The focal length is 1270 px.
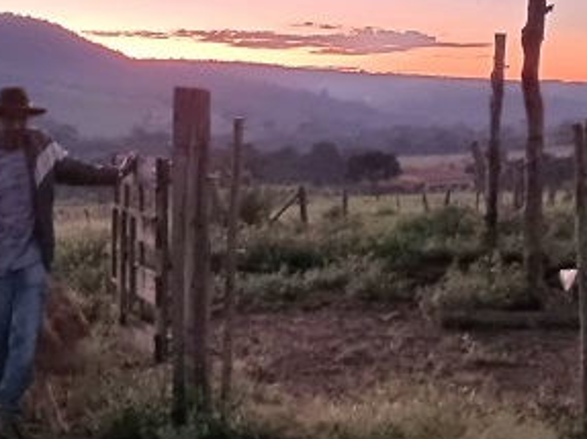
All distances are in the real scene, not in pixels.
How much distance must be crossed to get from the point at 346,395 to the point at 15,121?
275 cm

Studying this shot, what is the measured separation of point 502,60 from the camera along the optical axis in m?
14.6

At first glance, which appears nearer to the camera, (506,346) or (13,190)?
(13,190)

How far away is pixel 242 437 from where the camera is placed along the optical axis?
20.3 ft

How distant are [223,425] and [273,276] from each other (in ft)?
19.8

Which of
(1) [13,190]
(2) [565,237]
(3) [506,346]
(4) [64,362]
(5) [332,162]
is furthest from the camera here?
(5) [332,162]

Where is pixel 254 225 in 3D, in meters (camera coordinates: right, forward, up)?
(-0.54, 17.62, -0.09)

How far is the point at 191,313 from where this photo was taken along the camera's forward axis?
21.3 feet

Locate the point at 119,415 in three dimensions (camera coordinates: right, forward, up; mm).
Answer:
(-873, 6362, -990)

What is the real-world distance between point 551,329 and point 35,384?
4829 mm

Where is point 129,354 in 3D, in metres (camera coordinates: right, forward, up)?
(-1.07, 8.30, -0.89)

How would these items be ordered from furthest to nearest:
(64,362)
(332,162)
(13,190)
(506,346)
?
(332,162)
(506,346)
(64,362)
(13,190)

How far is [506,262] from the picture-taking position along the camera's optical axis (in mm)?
12713

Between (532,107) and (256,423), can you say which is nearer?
(256,423)

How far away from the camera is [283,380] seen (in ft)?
27.2

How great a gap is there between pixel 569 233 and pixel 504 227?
0.98 meters

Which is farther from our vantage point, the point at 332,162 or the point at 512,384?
the point at 332,162

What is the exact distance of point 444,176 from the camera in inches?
2427

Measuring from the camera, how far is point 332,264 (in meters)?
13.3

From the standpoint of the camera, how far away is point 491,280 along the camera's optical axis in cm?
1129

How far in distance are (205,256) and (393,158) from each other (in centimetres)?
5294

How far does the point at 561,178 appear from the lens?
3597cm

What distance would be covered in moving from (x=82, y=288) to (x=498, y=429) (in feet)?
20.6
